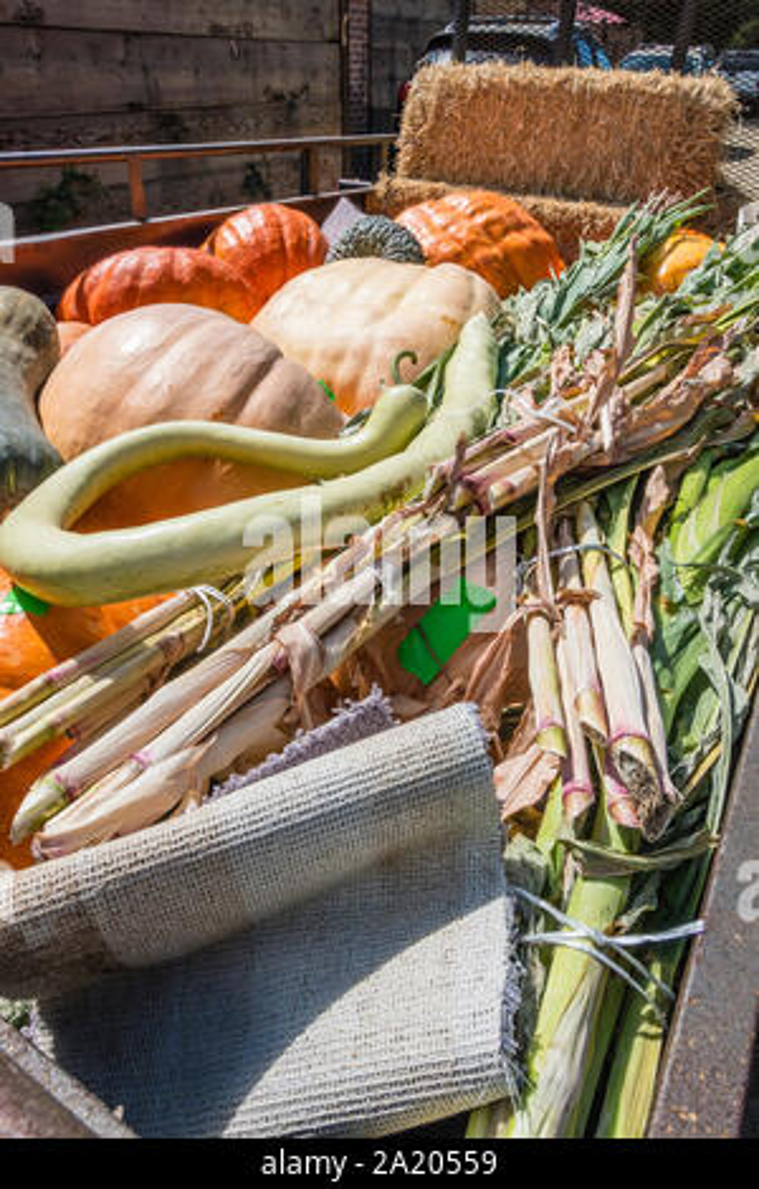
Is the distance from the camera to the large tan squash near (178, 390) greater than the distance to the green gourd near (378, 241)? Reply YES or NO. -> NO
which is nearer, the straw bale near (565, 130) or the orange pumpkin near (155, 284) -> The orange pumpkin
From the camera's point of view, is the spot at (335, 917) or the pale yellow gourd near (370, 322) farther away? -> The pale yellow gourd near (370, 322)
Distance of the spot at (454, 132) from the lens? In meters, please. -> 3.04 meters
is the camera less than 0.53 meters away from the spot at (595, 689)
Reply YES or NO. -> NO
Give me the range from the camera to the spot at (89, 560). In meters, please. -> 1.04 meters
